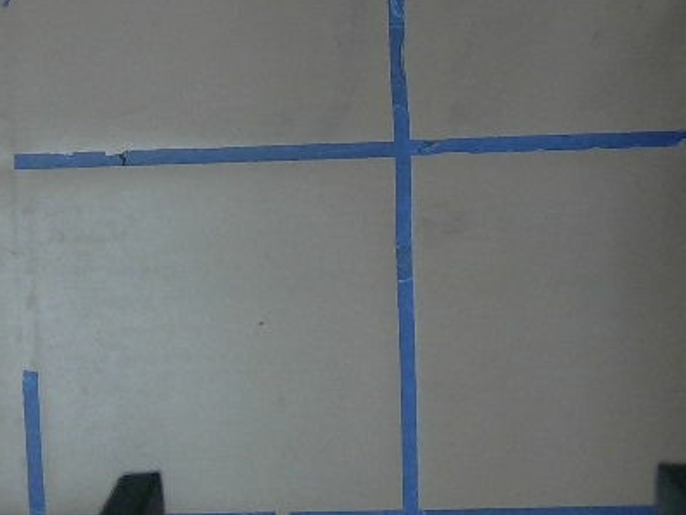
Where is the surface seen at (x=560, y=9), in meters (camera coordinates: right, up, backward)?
(0.137, 0.155, -0.489)

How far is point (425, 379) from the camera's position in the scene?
52.3 centimetres

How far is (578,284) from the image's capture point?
0.511m

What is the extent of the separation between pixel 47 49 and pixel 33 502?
0.974 ft

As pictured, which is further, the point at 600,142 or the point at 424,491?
the point at 424,491

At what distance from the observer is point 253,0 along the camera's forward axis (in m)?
0.496

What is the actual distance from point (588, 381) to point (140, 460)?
29.5 cm

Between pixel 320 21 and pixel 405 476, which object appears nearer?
pixel 320 21

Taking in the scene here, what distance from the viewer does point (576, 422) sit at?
52.3cm

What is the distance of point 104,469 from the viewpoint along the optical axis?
0.538 metres

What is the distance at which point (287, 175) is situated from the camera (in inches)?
20.05

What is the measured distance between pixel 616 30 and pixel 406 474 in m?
0.314

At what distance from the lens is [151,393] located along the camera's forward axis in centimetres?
53.1

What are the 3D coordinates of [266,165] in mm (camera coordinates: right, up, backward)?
(-49, 59, -509)

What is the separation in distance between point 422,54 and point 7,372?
0.339 meters

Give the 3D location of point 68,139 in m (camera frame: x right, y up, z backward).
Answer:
(-0.177, 0.076, -0.511)

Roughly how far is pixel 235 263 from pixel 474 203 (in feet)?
0.518

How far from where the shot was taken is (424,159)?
50.5 cm

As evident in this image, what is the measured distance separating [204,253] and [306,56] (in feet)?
0.467

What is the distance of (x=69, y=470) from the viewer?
0.539 meters

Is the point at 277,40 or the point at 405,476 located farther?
the point at 405,476
